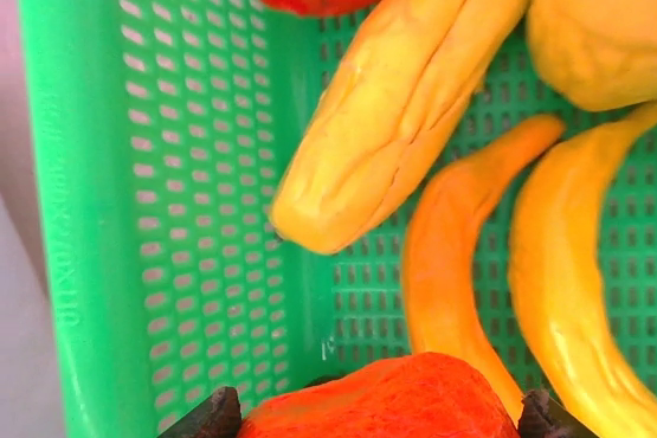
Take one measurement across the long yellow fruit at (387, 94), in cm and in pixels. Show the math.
Physical size ≈ 4.4 cm
Endpoints: (339, 66), (452, 133)
Size in the image = sqrt((452 - 339)^2 + (133 - 66)^2) = 131 px
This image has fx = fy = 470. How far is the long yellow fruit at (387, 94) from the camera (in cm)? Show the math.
Distance from the camera = focal length * physical size / size in the image = 470 * 4.4 / 131 = 15.8 cm
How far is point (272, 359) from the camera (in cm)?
18.6
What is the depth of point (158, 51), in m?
0.133
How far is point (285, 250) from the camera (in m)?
0.191
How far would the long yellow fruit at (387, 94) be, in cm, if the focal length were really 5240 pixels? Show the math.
Distance from the camera = focal length * physical size / size in the image = 5240 * 4.4 / 131 = 176.0 cm
